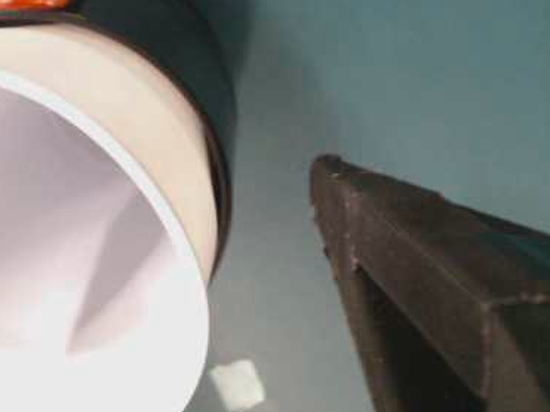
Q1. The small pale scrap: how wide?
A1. 0.5 inches.

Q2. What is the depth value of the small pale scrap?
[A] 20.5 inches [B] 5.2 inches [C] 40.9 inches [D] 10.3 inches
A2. D

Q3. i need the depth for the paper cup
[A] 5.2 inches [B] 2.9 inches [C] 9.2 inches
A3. A

